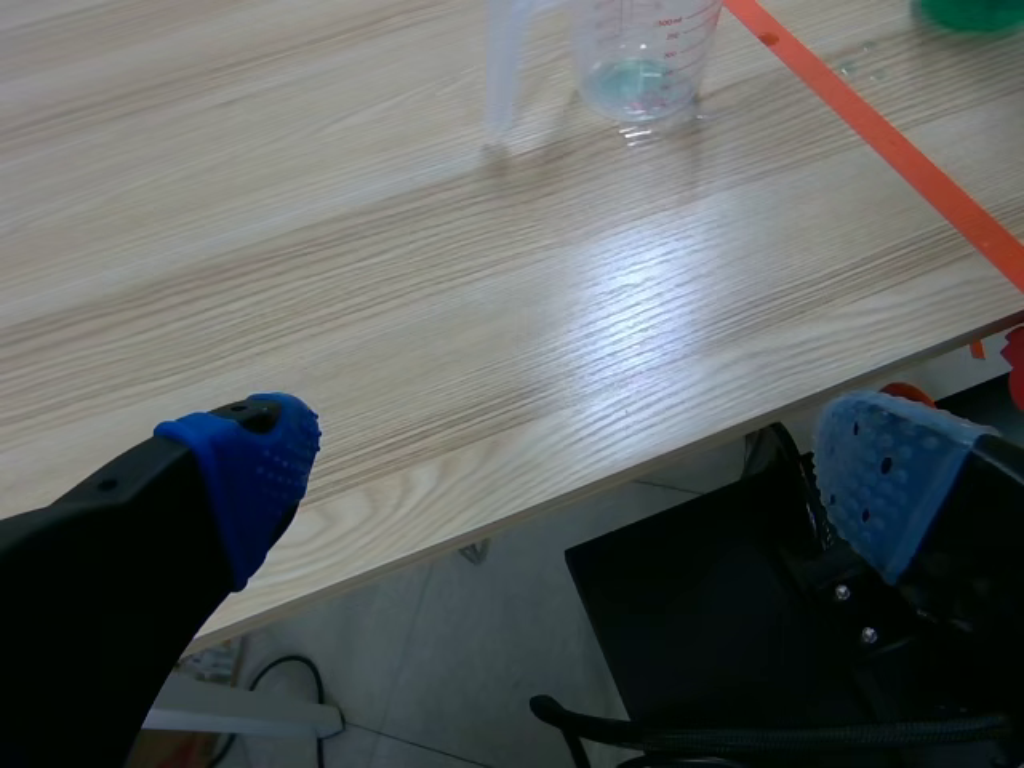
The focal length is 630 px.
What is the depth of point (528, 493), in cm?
25.9
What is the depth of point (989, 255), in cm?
29.3
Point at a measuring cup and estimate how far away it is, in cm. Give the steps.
Position in the image: (642, 52)
Edge pixels: (575, 60), (704, 60)
Size in the image = 704 − 575 = 129 px
Actual size ≈ 6.9 cm
Distance = focal length × actual size / size in the image = 630 × 6.9 / 129 = 33.7 cm
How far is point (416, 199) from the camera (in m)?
0.347
